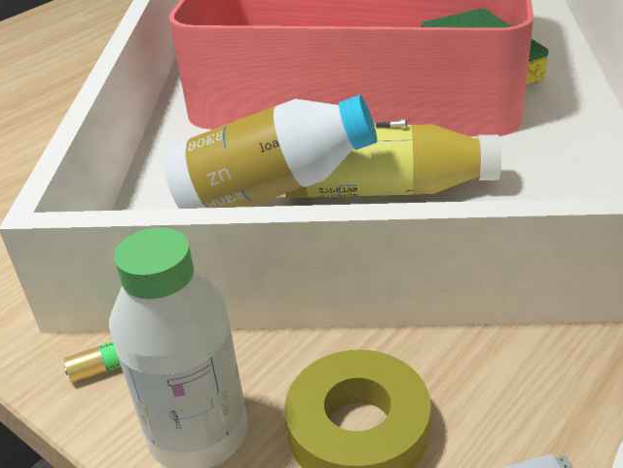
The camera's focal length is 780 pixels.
**Question:** Camera-to-point (467,149) range, in cm? Just the number.
**Answer:** 50.0

**Question:** What's the length of the vector from the bin at (354,59) to the bottle at (267,153), in cm? Just the number.
**Answer:** 14.2

**Question:** Does the bin at (354,59) sit beyond the 38 centimeters mark from the camera? Yes or no?
**Answer:** yes

**Question:** distance from camera to the bottle at (267,153), in cm? Just the number.
**Answer:** 45.0

**Question:** How far into the scene is point (458,138), counting from the camera, in cm? Just the number.
**Answer:** 50.3

